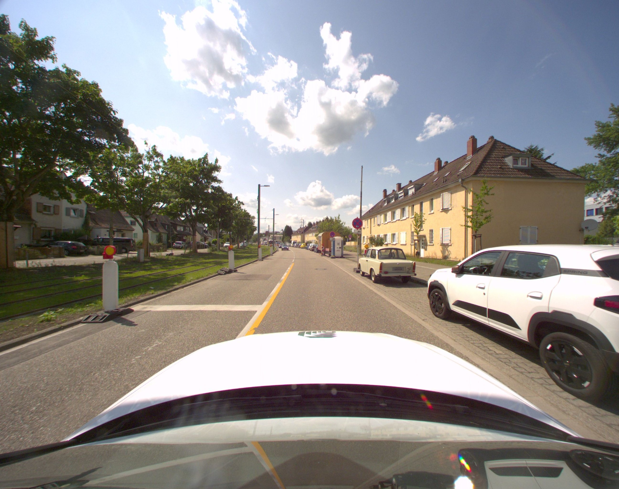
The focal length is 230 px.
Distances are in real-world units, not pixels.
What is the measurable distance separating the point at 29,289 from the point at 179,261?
12762 mm

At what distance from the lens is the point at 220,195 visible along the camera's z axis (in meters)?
31.2

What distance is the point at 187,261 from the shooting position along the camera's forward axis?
21173 millimetres

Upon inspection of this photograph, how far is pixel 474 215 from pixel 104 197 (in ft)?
90.4

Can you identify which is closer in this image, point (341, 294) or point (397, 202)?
point (341, 294)

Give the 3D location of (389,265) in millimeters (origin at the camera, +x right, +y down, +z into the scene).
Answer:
(2756, 802, 8463)

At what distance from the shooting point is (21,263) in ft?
42.1

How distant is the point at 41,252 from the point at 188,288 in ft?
72.9

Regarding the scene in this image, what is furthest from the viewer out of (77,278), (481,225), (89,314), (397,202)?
(397,202)

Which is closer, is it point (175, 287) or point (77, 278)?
point (175, 287)

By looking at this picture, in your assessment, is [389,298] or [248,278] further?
[248,278]

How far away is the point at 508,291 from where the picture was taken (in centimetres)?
306

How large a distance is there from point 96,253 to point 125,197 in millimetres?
9409

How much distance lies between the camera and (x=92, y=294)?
742 centimetres

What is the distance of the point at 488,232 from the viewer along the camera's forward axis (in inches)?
659

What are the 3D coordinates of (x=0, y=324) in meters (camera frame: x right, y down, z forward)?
(-6.28, 1.60, 4.64)

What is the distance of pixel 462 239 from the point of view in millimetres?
17706

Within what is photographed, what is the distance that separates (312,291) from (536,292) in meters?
5.53

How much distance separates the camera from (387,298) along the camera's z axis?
6.54 meters

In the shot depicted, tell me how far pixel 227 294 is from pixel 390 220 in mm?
27450

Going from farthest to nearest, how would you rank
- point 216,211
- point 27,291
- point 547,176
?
point 216,211, point 547,176, point 27,291

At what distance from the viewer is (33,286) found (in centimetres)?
858

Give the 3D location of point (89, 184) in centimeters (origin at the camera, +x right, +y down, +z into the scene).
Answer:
(-1568, -405, 1622)
